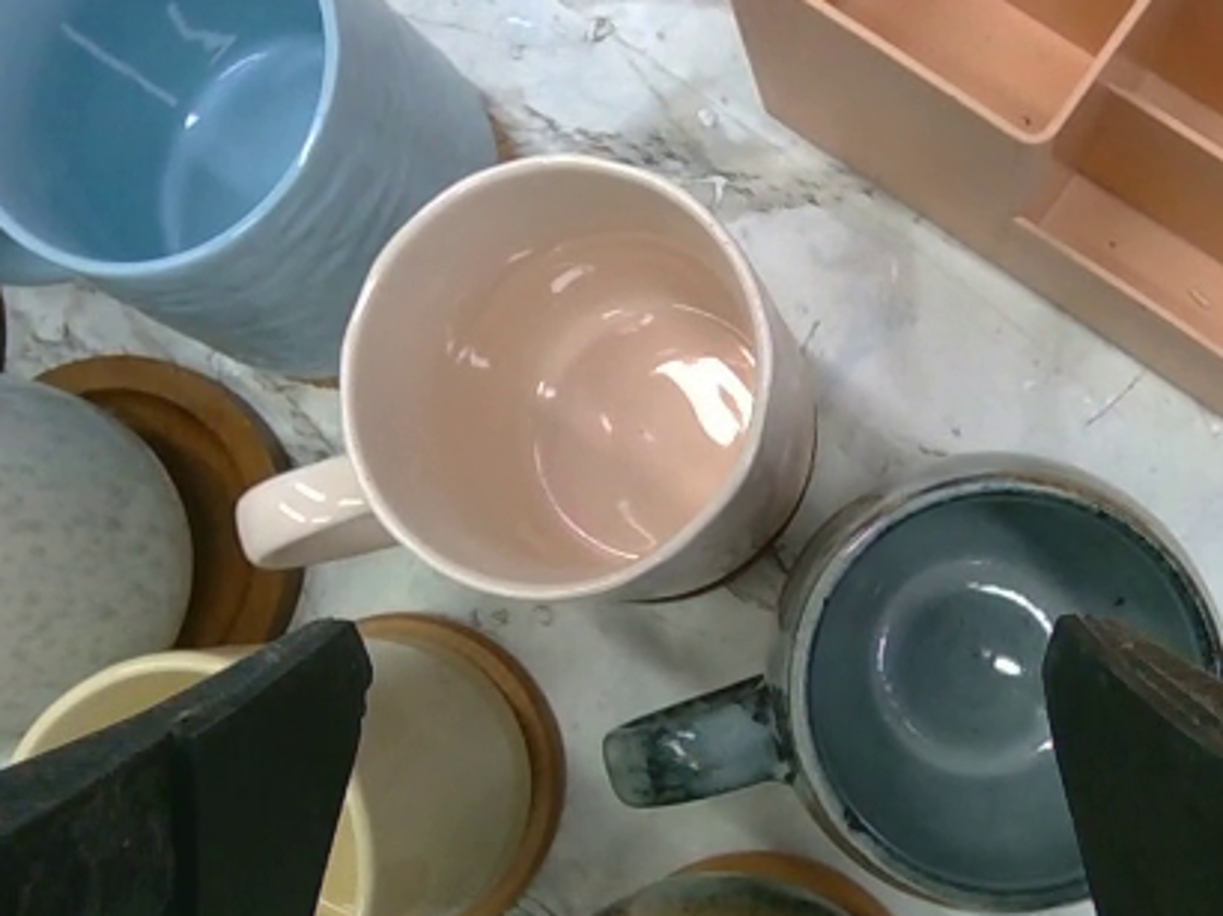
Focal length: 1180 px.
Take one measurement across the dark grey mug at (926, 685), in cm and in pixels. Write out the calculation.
Real size: about 8.0 cm
Edge pixels: (833, 835), (1061, 468)
Size in the image = sqrt((1061 - 833)^2 + (835 - 468)^2) = 432 px
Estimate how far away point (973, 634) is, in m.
0.296
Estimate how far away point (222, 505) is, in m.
0.324
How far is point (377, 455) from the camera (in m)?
0.235
